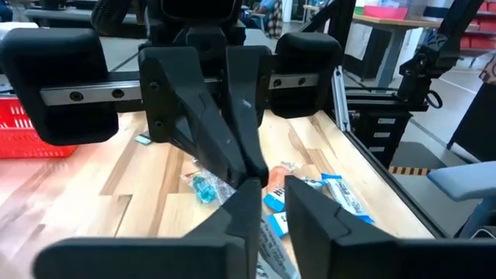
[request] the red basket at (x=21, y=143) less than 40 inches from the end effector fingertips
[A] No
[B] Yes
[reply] B
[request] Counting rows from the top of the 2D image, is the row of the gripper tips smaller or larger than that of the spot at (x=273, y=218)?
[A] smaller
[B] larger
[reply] A
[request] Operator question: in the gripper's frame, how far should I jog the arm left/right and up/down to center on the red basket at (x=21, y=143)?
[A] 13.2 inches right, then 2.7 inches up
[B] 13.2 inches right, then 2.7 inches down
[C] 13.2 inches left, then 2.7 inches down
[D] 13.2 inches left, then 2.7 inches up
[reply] C
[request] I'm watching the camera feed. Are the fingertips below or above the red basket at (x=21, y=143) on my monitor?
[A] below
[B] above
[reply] A
